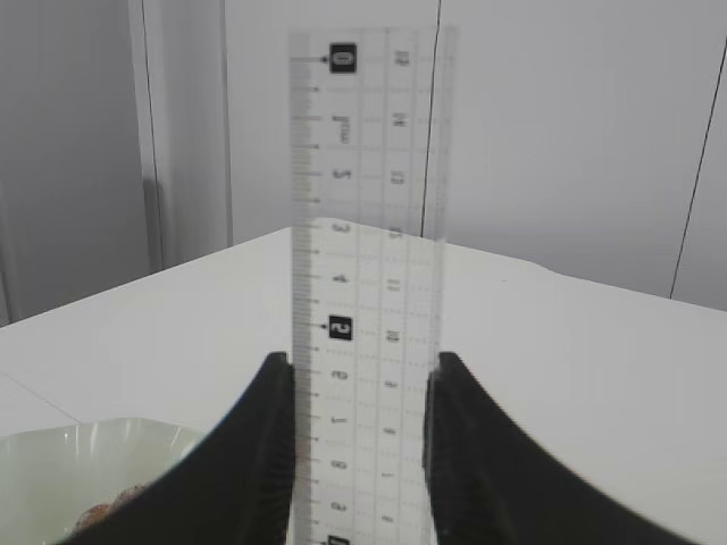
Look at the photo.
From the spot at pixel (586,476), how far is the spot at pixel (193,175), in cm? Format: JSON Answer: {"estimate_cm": 114.1}
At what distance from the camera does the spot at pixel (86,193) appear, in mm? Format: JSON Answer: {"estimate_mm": 1252}
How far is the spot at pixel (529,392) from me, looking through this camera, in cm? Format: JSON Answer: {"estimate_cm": 51.4}
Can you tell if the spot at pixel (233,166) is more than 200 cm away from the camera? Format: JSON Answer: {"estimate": false}
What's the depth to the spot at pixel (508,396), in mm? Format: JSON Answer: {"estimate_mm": 506}
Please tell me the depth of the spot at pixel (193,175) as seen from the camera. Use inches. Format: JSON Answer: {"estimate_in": 52.6}
